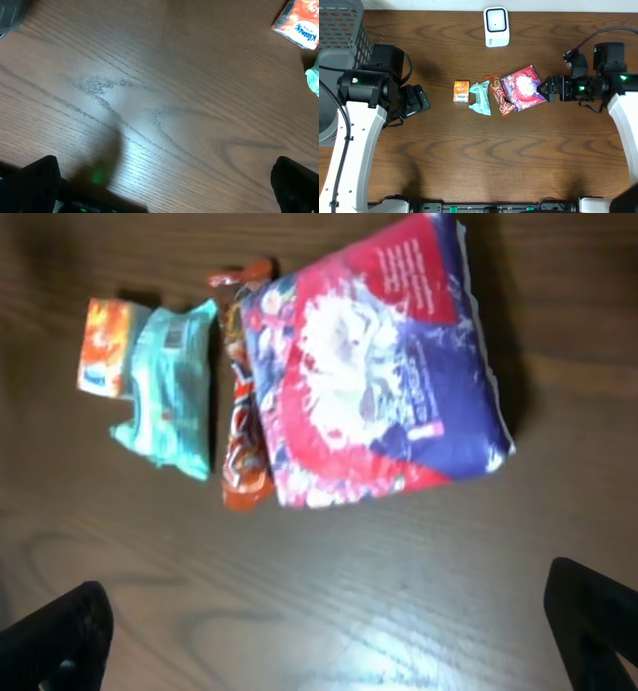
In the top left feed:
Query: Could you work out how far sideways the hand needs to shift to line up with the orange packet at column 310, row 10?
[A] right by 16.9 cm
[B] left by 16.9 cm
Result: A
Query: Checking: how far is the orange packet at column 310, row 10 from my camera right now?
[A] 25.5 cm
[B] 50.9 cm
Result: A
